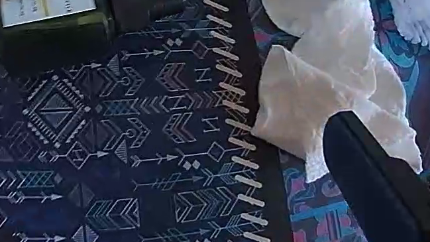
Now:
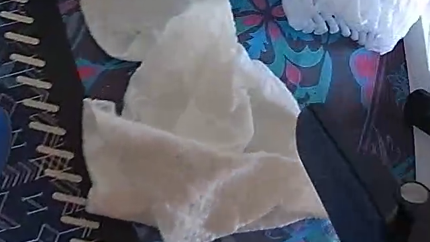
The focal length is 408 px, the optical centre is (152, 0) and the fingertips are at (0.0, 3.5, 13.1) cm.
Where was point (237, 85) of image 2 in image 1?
[370, 53]
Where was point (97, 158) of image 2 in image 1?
[272, 91]
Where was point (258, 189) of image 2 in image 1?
[372, 131]
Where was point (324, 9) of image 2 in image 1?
[422, 22]
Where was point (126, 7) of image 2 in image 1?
out of view
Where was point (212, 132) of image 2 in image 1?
[352, 81]
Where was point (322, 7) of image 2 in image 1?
[421, 20]
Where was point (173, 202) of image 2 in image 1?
[318, 130]
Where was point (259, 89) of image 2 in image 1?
[381, 63]
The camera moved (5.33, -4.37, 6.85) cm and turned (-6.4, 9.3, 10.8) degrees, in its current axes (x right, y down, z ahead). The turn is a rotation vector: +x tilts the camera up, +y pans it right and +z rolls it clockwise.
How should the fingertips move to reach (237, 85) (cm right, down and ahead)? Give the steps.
In image 1: (370, 53)
Lens distortion: large, but it mostly cancels out here
Corrected for the turn = (370, 53) rotated by (6.4, -9.3, -10.8) degrees = (292, -28)
Shift in y = -28 - 85 = -113 px
Pixels from centre = -28 - 0 = -28 px
Depth = (focal length · move down - pixels from centre · move ahead) / shift = (408 · (-4.37) - (-28) · 6.85) / (-113) = (-1782.96 - (-191.8)) / (-113) = -1591.16 / (-113) = 14.1 cm
Right of the camera = (x - centre x) · depth / focal length = (237 - 152) · 14.1 / 408 = 2.9 cm
Down from the camera = (y - centre y) · depth / focal length = (85 - 0) · 14.1 / 408 = 2.9 cm
From the fingertips = (right, down, depth) - fingertips = (2.9, 2.9, 14.1) - (0.0, 3.5, 13.1) = (2.9, -0.6, 1.0) cm
Would the fingertips close on that exact spot? maybe
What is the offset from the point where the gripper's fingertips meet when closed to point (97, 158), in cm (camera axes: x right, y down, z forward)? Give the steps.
In image 1: (272, 91)
Lens distortion: large, but it mostly cancels out here
Corrected for the turn = (272, 91) rotated by (6.4, -9.3, -10.8) degrees = (212, 25)
Shift in y = 25 - 158 = -133 px
Pixels from centre = 25 - 0 = 25 px
Depth = (focal length · move down - pixels from centre · move ahead) / shift = (408 · (-4.37) - 25 · 6.85) / (-133) = (-1782.96 - 171.25) / (-133) = -1954.21 / (-133) = 14.7 cm
Right of the camera ≈ -2.1 cm
Down from the camera ≈ 6.1 cm
From the fingertips = (right, down, depth) - fingertips = (-2.1, 6.1, 14.7) - (0.0, 3.5, 13.1) = (-2.1, 2.6, 1.6) cm
Would the fingertips close on that exact spot? no
